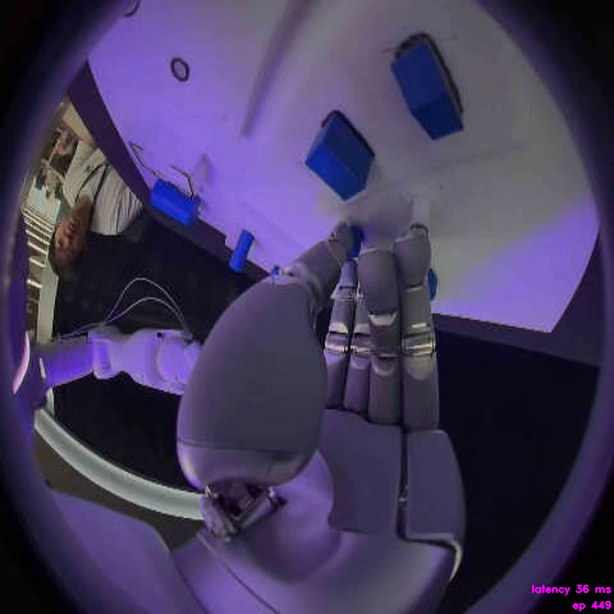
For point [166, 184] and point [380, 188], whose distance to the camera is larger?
That's point [166, 184].
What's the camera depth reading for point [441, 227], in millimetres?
Close to 72 millimeters.
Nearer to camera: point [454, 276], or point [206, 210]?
point [454, 276]
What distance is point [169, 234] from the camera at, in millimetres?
The camera is 452 millimeters from point [169, 234].
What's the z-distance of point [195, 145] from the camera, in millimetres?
Approximately 91 millimeters.
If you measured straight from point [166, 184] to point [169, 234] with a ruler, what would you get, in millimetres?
Around 449 millimeters, point to point.
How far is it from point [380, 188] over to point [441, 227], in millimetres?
~39 millimeters
